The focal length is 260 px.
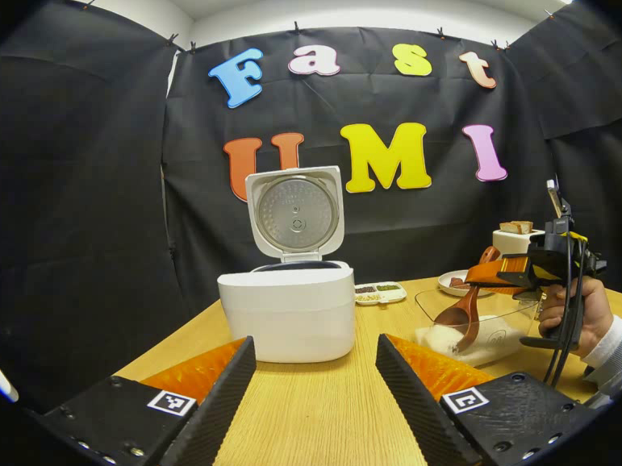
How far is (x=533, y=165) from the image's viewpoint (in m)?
0.796

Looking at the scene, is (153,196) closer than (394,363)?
No

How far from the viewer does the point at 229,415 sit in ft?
0.278

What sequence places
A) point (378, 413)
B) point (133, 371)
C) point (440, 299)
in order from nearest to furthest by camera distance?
point (378, 413) < point (133, 371) < point (440, 299)

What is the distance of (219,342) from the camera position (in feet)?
1.570

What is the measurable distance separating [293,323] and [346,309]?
8.3cm

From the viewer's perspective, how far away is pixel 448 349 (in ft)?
0.958

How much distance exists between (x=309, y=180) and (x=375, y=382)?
0.472 meters

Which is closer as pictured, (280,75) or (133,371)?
(133,371)

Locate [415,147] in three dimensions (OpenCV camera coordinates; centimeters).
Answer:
(38.5, -36.4, 85.6)

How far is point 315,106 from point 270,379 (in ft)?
3.171

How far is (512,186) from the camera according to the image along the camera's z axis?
2.719 ft

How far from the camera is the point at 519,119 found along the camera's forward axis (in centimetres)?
76.6

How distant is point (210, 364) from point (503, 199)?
1.143 meters

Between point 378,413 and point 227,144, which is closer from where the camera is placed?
point 378,413

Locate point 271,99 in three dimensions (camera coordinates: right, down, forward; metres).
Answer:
(-0.161, -0.590, 0.875)

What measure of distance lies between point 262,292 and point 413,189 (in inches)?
29.16

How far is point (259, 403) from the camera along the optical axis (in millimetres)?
276

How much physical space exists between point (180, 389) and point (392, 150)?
3.145 ft

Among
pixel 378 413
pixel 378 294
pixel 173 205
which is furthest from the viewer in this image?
pixel 173 205

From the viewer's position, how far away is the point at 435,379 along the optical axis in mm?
86

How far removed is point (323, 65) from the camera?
840mm

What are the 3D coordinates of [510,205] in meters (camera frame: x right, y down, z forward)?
(0.835, -0.130, 0.842)
